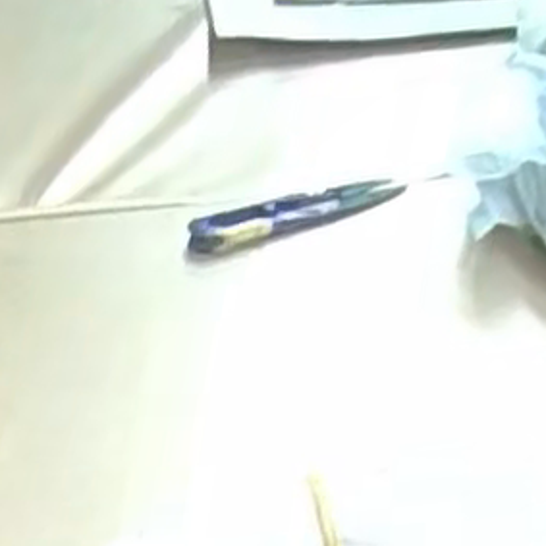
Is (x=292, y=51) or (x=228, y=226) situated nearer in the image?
(x=228, y=226)

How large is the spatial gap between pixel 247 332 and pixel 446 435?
0.298 feet

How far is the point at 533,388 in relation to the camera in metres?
0.55

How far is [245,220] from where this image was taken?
1.966 feet

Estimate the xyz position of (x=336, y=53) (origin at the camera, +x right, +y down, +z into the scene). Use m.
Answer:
(0.033, -0.116, 0.733)

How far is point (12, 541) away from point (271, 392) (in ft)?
0.39

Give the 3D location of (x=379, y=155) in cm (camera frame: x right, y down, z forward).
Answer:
(4.8, -5.3, 62.8)

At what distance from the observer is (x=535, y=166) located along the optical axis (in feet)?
1.81

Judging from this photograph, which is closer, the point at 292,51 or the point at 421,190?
the point at 421,190

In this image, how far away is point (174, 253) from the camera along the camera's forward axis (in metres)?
0.59

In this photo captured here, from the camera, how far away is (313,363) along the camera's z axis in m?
0.55

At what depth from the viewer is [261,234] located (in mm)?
600

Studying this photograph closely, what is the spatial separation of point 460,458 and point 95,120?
0.27 m

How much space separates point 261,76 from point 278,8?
7.0 cm

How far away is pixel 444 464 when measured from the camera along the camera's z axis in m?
0.53

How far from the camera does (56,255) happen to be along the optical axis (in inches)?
23.71

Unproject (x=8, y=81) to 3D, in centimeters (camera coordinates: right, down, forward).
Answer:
(-13.7, -9.9, 72.0)

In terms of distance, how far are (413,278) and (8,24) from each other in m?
0.30

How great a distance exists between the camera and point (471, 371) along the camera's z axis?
1.814 ft

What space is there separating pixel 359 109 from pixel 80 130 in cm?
13.8
